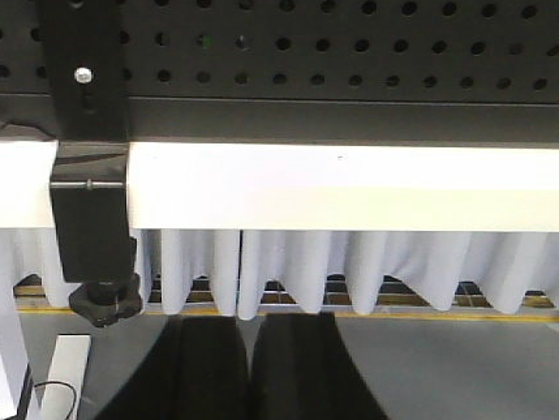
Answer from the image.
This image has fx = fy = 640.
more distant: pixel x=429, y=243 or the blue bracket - No blue bracket in this image.
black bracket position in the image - x=86, y=106
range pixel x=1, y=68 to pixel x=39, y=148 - 3.6 cm.
